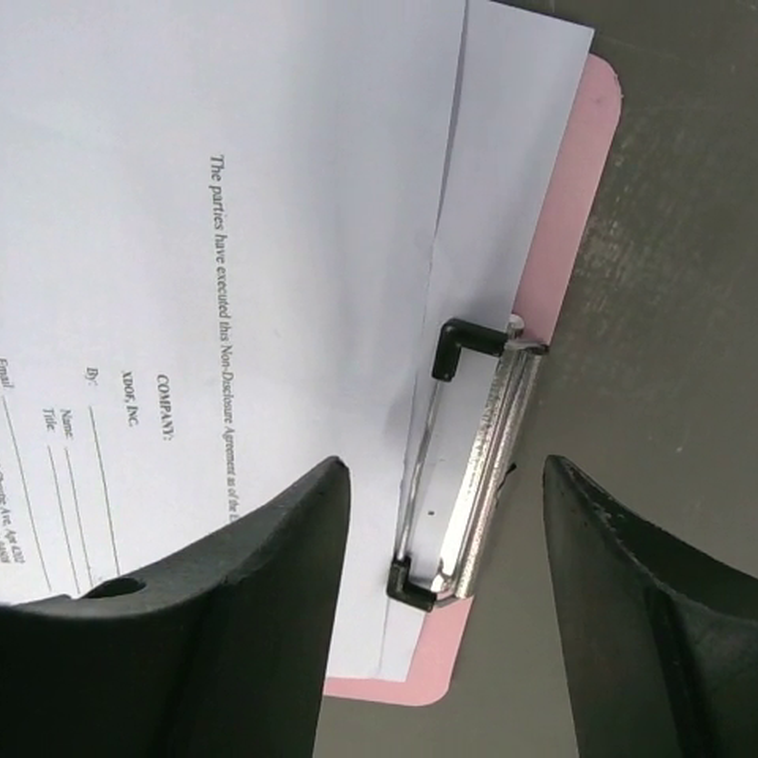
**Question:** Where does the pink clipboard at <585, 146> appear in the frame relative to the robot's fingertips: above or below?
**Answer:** above

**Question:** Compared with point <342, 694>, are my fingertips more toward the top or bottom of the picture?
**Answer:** top

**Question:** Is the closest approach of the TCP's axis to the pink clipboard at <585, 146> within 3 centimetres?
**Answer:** no

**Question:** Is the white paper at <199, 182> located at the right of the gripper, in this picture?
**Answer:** no

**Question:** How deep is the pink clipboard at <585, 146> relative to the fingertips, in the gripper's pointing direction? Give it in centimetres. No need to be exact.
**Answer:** 5

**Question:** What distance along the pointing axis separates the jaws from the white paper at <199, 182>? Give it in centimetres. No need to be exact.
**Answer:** 4

